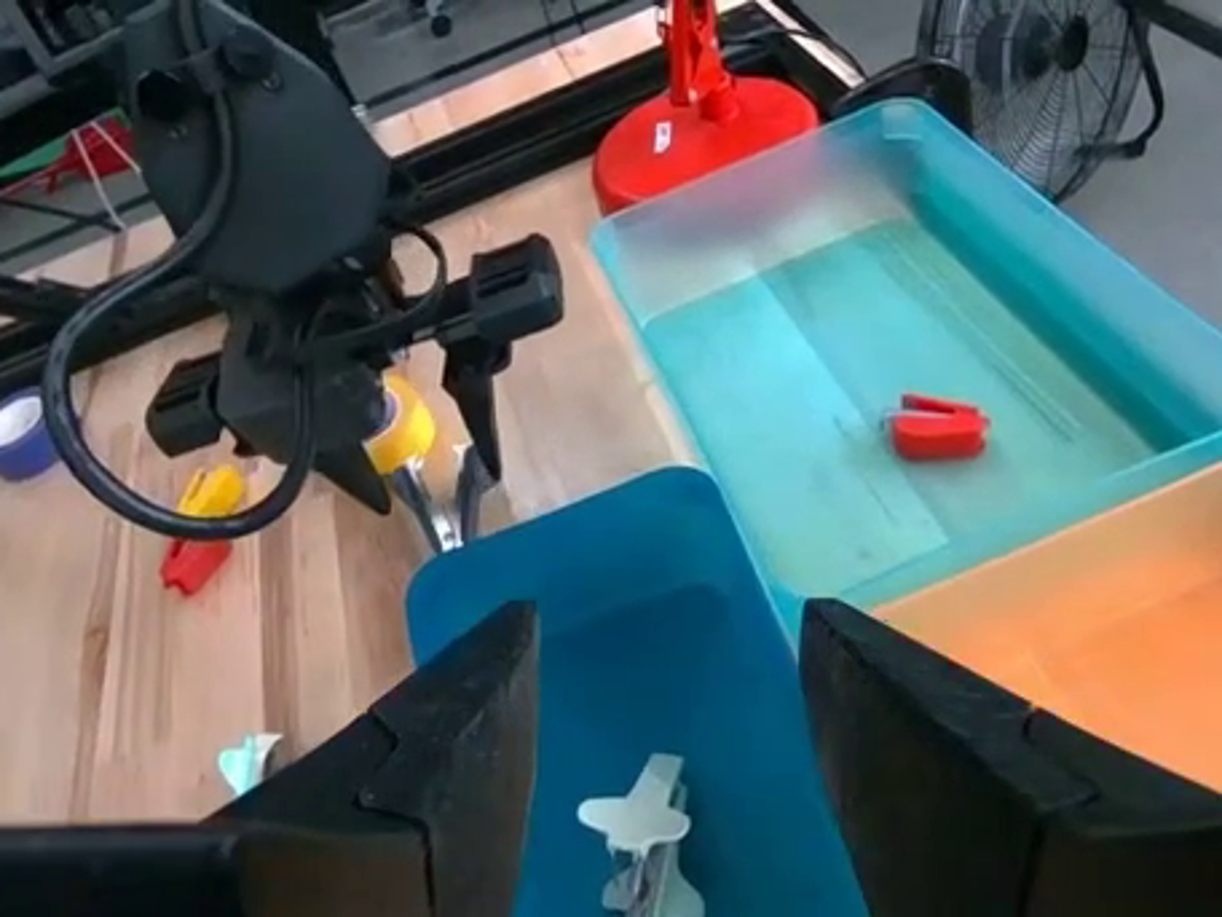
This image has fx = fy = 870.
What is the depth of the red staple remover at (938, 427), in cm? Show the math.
Actual size ≈ 3.9 cm
Opposite edges: (891, 427), (987, 427)
Apparent size = 987 − 891 = 96 px
Depth = focal length × actual size ÷ apparent size = 870 × 3.9 ÷ 96 = 35.3 cm
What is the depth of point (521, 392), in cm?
48.9
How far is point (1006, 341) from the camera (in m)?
0.41
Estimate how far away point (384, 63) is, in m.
3.13
